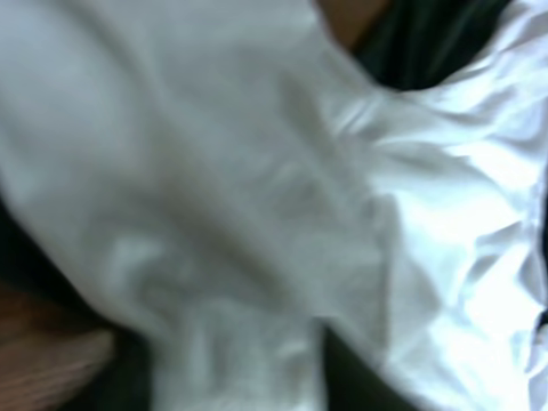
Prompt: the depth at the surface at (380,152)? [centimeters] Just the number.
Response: 20.4

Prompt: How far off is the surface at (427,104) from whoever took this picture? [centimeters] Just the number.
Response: 23.9

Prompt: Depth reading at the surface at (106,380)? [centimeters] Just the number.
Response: 7.4

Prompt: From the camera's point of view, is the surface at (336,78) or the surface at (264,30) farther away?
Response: surface at (336,78)

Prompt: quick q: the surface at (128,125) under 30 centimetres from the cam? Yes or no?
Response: yes

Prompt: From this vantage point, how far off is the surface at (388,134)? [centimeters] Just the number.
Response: 20.7

